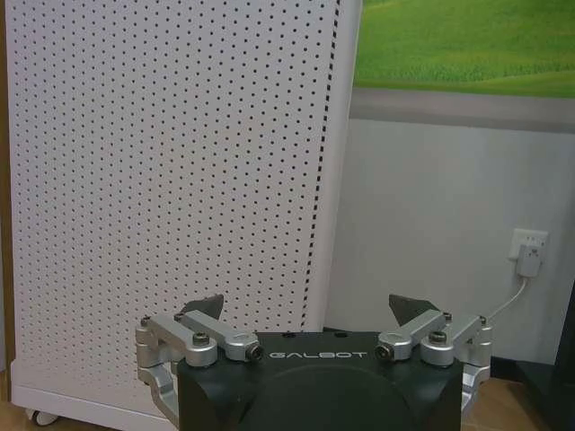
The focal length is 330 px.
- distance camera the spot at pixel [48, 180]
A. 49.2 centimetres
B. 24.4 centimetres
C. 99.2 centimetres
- A
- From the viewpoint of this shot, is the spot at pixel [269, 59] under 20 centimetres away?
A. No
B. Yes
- A
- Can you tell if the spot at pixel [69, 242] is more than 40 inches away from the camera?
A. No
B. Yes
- A
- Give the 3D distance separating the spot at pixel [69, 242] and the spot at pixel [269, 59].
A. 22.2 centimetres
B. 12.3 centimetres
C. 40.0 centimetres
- C
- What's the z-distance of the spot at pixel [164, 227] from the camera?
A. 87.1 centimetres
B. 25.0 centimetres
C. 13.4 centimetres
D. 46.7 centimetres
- D
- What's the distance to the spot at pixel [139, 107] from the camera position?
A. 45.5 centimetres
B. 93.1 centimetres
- A
